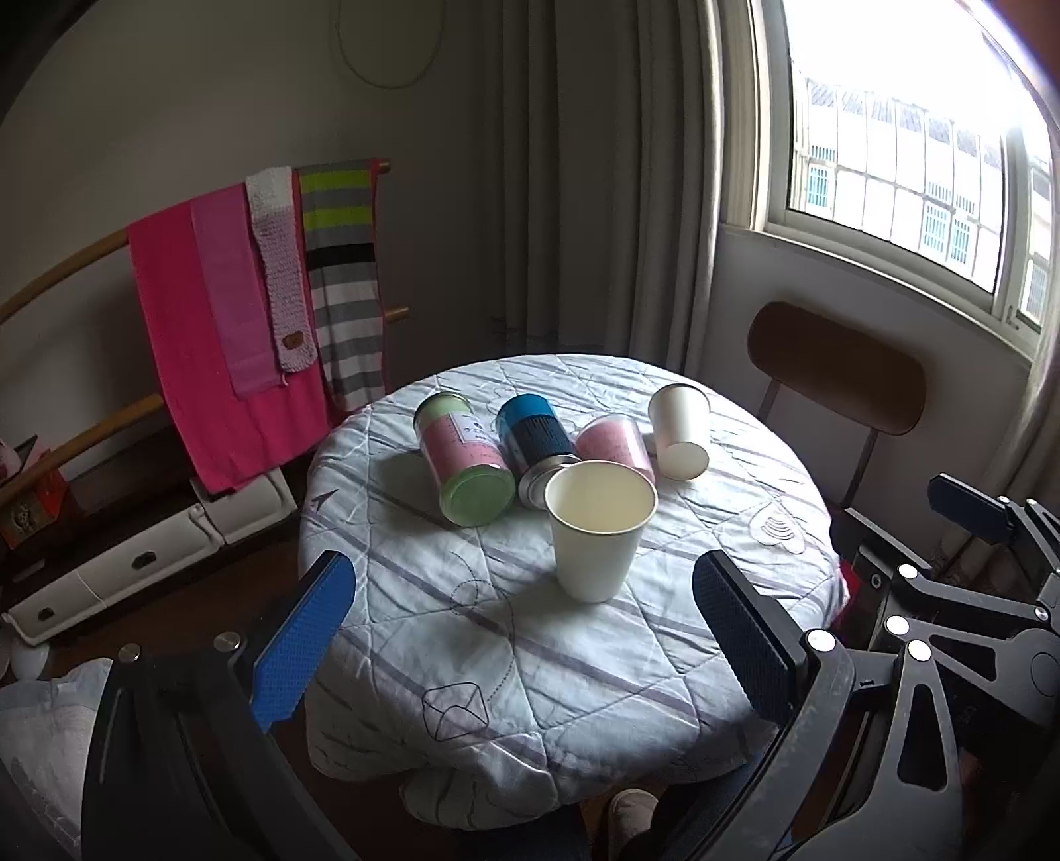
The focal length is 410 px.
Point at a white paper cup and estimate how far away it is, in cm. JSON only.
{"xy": [601, 503], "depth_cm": 29.6}
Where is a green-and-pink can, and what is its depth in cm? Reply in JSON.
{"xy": [472, 476], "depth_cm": 32.5}
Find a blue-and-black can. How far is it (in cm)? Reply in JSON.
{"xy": [535, 444], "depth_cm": 35.8}
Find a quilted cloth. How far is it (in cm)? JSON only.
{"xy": [517, 701], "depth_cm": 21.9}
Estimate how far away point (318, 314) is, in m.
0.986
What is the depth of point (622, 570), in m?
0.262
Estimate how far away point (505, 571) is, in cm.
31.1
